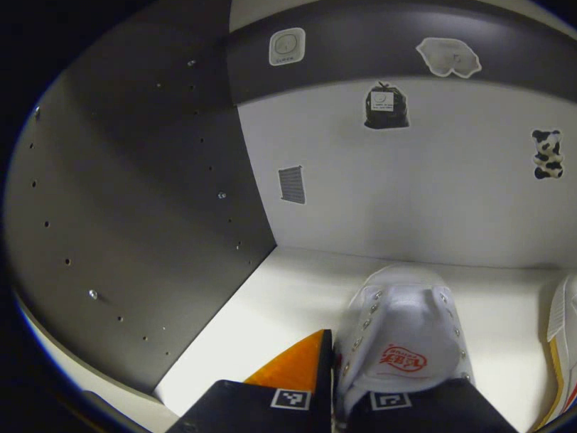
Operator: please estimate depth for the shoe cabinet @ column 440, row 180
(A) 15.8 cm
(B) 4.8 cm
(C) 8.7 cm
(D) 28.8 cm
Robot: A
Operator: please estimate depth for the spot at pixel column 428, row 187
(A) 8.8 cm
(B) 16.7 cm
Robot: B
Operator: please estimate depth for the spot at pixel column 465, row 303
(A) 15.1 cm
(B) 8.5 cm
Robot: A
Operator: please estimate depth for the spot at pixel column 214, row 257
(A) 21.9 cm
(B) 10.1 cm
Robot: A
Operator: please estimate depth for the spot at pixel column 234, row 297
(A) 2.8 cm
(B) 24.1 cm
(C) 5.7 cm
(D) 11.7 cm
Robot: B
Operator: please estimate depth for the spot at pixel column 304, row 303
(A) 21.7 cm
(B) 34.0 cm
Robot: A
